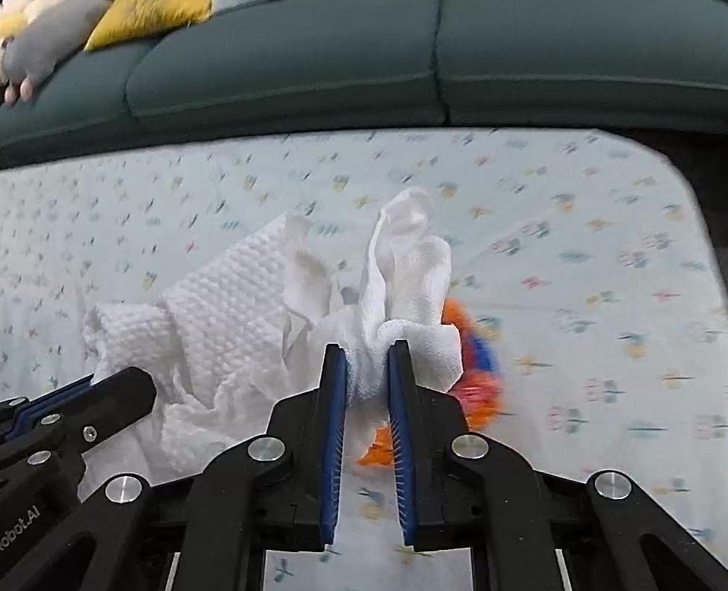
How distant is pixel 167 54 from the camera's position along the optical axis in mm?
869

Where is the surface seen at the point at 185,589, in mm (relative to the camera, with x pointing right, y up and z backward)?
(-23, -40, -50)

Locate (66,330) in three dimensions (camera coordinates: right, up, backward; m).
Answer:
(-0.276, -0.040, -0.369)

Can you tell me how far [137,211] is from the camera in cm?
45.0

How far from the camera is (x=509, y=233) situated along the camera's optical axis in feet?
1.103

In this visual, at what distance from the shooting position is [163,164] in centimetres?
49.3

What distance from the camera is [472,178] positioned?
1.244ft

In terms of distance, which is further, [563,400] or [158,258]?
[158,258]

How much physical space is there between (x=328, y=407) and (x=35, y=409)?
0.096 meters

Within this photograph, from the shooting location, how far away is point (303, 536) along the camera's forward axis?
6.9cm

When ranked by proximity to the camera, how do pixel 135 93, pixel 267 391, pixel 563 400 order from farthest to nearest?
pixel 135 93 → pixel 563 400 → pixel 267 391

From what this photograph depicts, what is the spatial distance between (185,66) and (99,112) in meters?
0.285

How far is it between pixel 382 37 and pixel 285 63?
0.620ft

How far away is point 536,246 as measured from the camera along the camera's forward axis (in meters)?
0.324

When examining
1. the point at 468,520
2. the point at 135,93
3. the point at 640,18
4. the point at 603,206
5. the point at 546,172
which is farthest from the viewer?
the point at 135,93

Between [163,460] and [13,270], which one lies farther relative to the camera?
[13,270]

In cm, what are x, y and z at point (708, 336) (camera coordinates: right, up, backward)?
(22.9, -3.4, -24.8)

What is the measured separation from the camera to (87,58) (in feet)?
3.175

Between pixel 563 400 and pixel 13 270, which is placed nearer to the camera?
pixel 563 400

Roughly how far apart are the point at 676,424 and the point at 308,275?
0.233 m

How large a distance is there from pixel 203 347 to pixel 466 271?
0.697 ft

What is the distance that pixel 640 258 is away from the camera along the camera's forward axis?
0.297 meters
